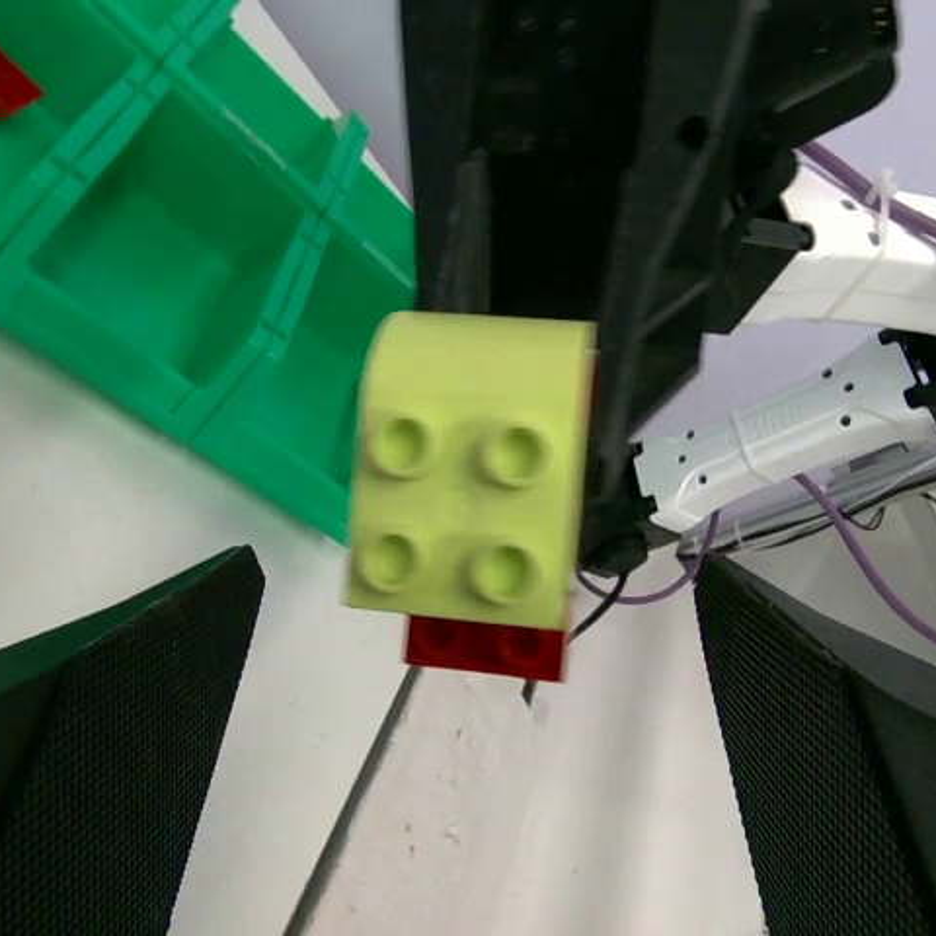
How close are the fingertips to the pale yellow-green lego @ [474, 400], distance-wise, in cm?
=> 5.1
